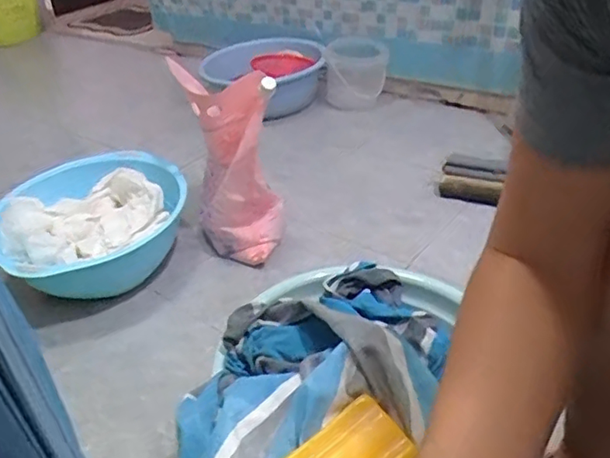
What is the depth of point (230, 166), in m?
0.878
